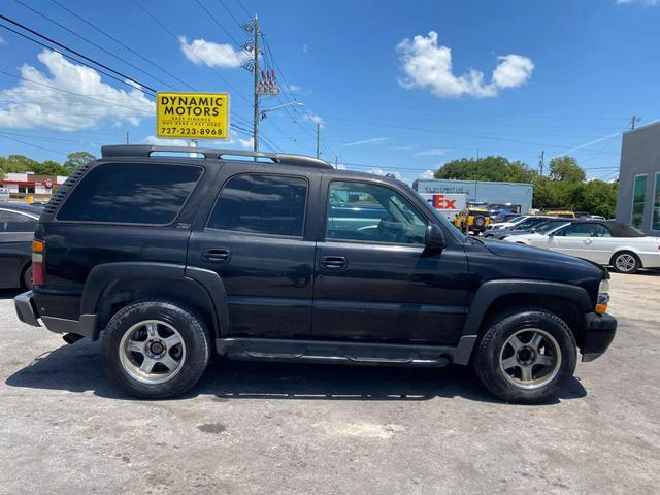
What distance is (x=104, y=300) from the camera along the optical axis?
12.4 feet

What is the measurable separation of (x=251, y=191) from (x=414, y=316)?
168cm

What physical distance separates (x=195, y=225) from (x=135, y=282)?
0.66 m

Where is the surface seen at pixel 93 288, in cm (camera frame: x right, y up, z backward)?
(-188, -32, -372)

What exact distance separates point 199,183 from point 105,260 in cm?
96

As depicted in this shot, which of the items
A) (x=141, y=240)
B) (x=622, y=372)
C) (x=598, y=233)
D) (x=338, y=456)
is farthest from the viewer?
(x=598, y=233)

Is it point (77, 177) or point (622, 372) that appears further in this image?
point (622, 372)

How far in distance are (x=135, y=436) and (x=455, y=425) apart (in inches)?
90.6

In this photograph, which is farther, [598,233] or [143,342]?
[598,233]

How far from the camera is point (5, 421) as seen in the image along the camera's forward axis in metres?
3.36

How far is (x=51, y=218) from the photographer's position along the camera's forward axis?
3842 mm

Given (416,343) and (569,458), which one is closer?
(569,458)

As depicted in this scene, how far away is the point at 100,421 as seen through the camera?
3422 mm

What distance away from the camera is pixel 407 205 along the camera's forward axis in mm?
3959

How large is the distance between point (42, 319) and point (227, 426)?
1.84 meters

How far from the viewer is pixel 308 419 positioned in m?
3.55

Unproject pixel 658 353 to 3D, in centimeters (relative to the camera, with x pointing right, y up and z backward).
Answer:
(393, -126, -561)

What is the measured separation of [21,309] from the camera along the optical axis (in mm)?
3928

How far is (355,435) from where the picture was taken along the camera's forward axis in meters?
3.32

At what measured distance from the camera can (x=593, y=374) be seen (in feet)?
15.7

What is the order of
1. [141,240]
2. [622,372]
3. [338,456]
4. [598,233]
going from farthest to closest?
[598,233] → [622,372] → [141,240] → [338,456]

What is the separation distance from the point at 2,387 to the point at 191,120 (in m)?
16.7

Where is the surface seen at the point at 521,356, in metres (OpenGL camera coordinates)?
(1.62, -0.92, -3.99)
